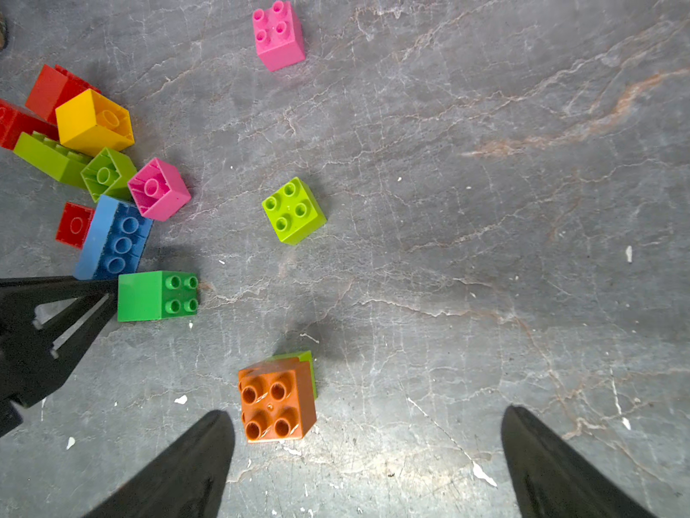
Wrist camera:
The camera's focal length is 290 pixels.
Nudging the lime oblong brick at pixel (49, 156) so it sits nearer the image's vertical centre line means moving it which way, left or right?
Right
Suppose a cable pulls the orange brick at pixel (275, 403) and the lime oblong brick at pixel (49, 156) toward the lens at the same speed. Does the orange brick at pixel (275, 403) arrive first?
Yes
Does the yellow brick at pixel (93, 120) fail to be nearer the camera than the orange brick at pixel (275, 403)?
Yes
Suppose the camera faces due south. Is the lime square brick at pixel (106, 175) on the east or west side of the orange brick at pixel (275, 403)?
East
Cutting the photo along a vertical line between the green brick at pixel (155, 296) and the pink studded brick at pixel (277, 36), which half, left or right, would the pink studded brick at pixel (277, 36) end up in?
Right
